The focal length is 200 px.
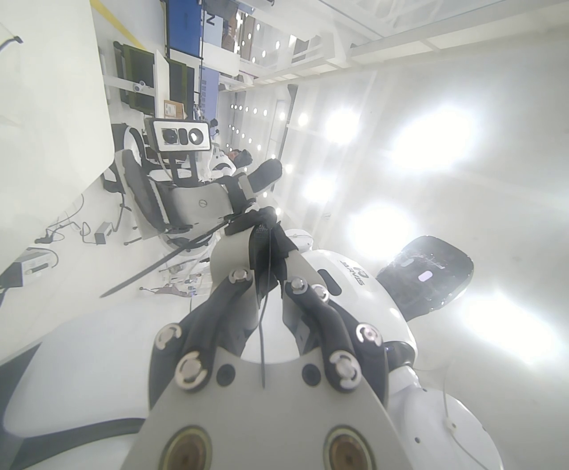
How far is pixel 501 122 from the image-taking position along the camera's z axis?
2.070 metres

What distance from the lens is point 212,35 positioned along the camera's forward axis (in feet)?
15.902

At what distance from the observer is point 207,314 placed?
76mm

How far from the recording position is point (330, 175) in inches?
167.99

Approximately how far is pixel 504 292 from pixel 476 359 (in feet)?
2.828

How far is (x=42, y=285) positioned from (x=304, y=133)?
17.072 ft

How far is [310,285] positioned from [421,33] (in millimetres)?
4056

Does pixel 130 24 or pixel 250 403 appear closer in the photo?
pixel 250 403

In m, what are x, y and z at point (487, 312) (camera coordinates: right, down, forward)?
(2.366, 0.870, 2.196)

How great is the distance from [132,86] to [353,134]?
3444mm

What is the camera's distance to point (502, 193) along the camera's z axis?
2075 mm

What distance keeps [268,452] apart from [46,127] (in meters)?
0.510

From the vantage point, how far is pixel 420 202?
9.016 feet

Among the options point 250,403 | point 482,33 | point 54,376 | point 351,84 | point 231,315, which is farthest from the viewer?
point 351,84

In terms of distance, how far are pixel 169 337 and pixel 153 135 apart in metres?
0.221

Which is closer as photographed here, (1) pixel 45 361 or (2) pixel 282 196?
(1) pixel 45 361

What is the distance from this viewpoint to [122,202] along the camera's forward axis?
2542 millimetres

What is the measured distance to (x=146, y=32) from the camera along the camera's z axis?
3.274 metres

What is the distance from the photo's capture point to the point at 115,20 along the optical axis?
85.41 inches

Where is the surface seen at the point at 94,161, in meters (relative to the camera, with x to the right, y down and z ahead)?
(-0.432, -0.173, 0.477)

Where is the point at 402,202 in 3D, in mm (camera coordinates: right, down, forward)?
(1926, -457, 2955)

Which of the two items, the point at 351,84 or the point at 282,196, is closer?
the point at 351,84

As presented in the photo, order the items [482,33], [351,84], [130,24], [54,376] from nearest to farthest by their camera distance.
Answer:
1. [54,376]
2. [482,33]
3. [130,24]
4. [351,84]
